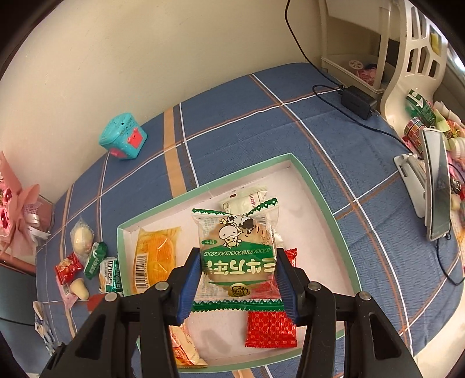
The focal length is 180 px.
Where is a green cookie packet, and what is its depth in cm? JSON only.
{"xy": [238, 246], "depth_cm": 10.9}
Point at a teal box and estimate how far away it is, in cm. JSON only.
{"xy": [123, 137], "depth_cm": 29.3}
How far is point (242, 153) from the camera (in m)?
0.272
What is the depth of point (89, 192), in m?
0.353
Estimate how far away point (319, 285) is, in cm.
7.4
